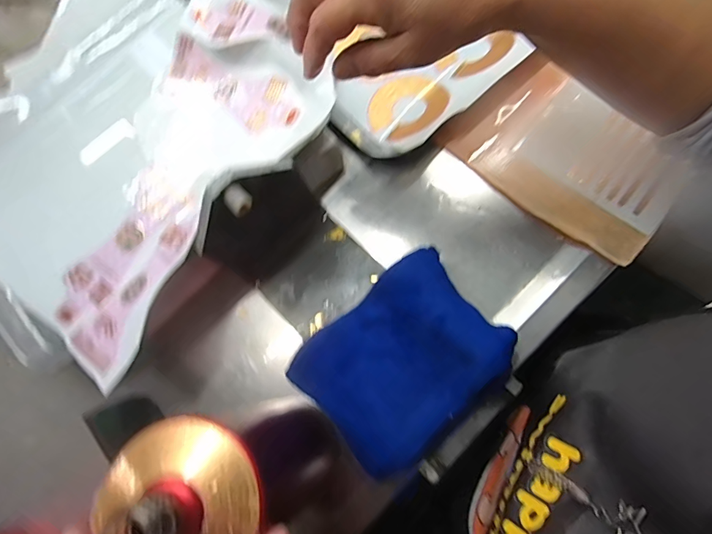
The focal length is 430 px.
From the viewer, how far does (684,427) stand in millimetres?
185

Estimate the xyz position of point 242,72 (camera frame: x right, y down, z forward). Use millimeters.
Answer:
(-108, -188, 421)

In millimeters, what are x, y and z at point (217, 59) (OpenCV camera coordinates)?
(-134, -203, 428)

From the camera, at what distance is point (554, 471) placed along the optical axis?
24.7cm

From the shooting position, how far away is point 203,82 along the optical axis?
16.94 inches

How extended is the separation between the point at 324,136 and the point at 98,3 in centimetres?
27.5

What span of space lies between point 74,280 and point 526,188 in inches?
16.51

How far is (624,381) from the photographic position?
0.760 feet

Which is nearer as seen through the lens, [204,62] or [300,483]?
[300,483]

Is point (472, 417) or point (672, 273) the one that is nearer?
point (472, 417)

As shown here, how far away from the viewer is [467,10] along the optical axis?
23.1 centimetres

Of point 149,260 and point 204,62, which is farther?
point 204,62

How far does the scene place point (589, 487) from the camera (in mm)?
225

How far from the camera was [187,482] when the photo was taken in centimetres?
20.2

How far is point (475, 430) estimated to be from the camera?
0.338m

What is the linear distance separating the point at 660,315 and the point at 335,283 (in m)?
0.947

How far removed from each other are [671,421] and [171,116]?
46.1cm

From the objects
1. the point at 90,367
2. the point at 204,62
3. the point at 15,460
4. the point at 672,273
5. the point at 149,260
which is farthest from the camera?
the point at 672,273

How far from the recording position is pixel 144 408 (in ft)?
1.344

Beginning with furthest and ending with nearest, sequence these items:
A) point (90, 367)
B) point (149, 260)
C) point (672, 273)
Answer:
point (672, 273) > point (149, 260) > point (90, 367)

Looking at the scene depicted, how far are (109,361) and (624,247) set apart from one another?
0.430 m

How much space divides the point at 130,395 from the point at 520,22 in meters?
0.432

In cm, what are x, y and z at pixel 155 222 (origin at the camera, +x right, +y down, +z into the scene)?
(-17.8, -4.0, 39.7)
